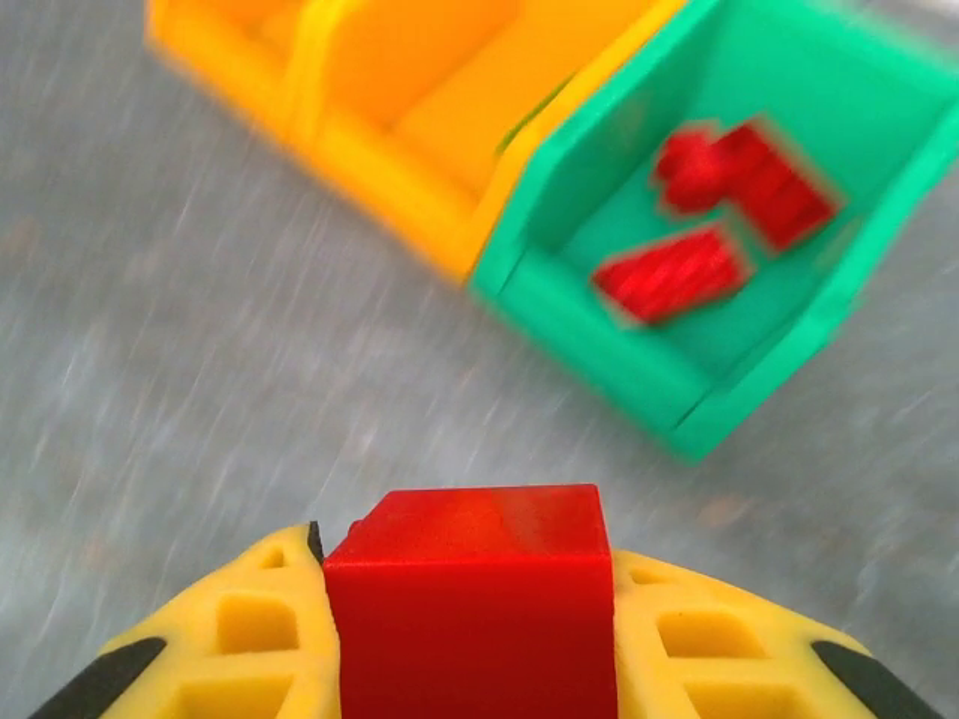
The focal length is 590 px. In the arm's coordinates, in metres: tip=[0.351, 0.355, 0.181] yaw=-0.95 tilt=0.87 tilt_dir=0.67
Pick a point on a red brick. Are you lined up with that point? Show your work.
Red brick: at (472, 590)
Going straight down, the gripper lands at: (487, 574)
Offset right in the image ≈ -0.001 m
Offset up in the image ≈ -0.003 m
Image right, in the arm's axes = (cos(yaw), sin(yaw)) = (cos(-0.95), sin(-0.95)) = (0.582, -0.813)
Image up, in the arm's axes = (-sin(yaw), cos(yaw)) = (0.813, 0.582)
Move = offset right * image right + offset up * image up = -0.001 * (0.582, -0.813) + (-0.003) * (0.813, 0.582) = (-0.003, -0.001) m
Target = tip + move = (0.351, 0.355) + (-0.003, -0.001) = (0.348, 0.354) m
Length of the move = sqrt((-0.003)^2 + (-0.001)^2) = 0.003 m
Lined up (within 0.02 m)? 0.003 < 0.02, so yes
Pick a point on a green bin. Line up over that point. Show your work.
Green bin: at (630, 375)
Going straight down, the gripper lands at: (487, 574)
Offset right in the image ≈ 0.049 m
Offset up in the image ≈ 0.081 m
Image right, in the arm's axes = (cos(yaw), sin(yaw)) = (cos(-0.95), sin(-0.95)) = (0.582, -0.813)
Image up, in the arm's axes = (-sin(yaw), cos(yaw)) = (0.813, 0.582)
Move = offset right * image right + offset up * image up = 0.049 * (0.582, -0.813) + 0.081 * (0.813, 0.582) = (0.094, 0.007) m
Target = tip + move = (0.351, 0.355) + (0.094, 0.007) = (0.445, 0.362) m
Length of the move = sqrt(0.094^2 + 0.007^2) = 0.094 m
Lined up before moving (within 0.02 m)? 0.094 >= 0.02, so no
